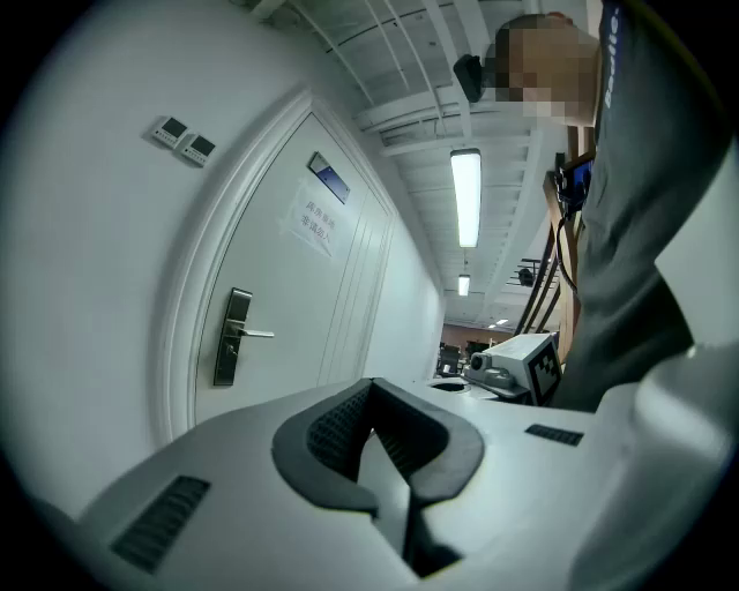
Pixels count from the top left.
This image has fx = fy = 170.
For the log: distance between the surface at (431, 140) and the surface at (508, 199) in cm? Answer: A string stretched from the surface at (431, 140) to the surface at (508, 199) would measure 110.4 cm.
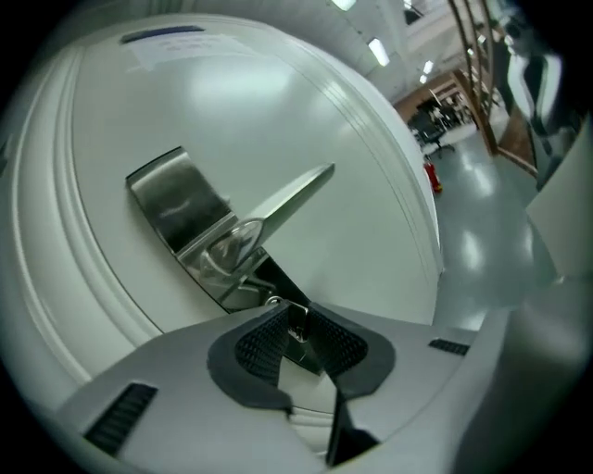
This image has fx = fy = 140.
For the log: distance between the surface at (195, 189) and the surface at (247, 296) in cm? Answer: A string stretched from the surface at (195, 189) to the surface at (247, 296) would measure 11.5 cm.
